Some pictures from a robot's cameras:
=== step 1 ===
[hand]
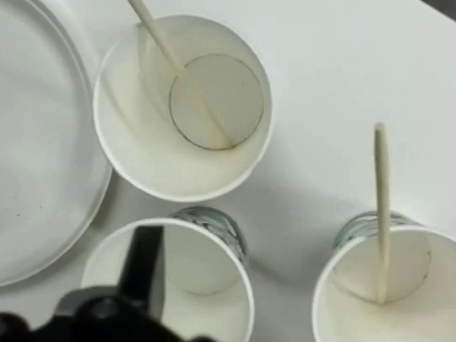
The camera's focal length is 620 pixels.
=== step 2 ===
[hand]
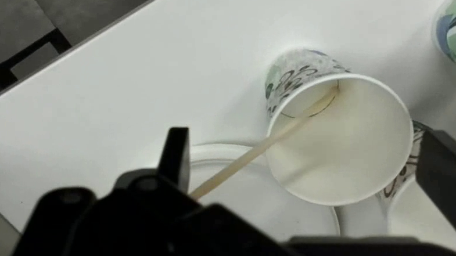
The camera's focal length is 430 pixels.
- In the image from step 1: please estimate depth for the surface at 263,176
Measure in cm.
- Roughly 40.4 centimeters.
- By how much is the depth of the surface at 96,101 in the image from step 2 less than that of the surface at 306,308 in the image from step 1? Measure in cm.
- 5.6 centimeters.
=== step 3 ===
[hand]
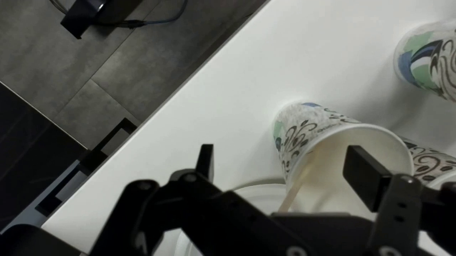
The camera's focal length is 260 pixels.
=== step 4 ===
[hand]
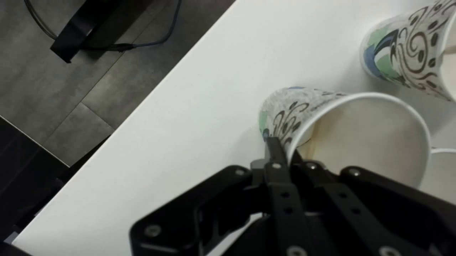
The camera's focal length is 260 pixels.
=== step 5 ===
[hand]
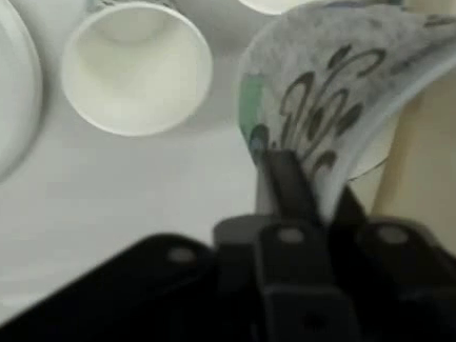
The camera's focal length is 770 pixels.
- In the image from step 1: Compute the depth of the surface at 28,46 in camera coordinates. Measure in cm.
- Roughly 40.8 centimeters.
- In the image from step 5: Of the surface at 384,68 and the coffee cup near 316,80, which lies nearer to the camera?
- The surface at 384,68.
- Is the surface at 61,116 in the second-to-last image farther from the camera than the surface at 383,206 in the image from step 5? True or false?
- True.
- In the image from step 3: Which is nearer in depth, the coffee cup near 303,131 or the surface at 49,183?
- The coffee cup near 303,131.
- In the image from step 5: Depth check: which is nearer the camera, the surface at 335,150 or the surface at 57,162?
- The surface at 335,150.
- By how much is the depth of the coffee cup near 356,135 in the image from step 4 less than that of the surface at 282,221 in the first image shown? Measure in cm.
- 20.9 centimeters.
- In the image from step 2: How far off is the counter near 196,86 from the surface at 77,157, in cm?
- Roughly 12.5 centimeters.
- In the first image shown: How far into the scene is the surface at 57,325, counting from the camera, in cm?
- Roughly 11.7 centimeters.
